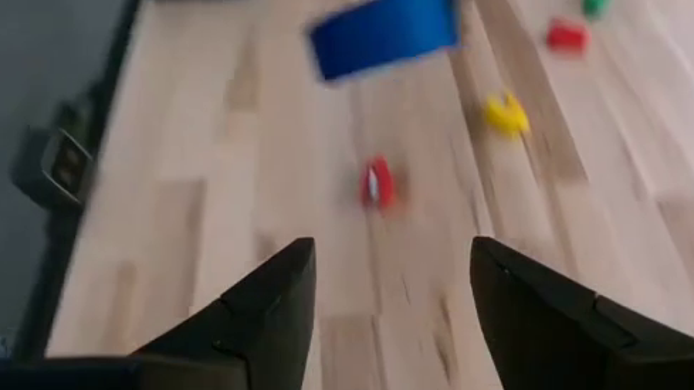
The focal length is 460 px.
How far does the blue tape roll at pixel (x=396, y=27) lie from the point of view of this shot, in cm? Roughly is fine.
17cm

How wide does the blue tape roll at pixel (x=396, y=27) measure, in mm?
23mm

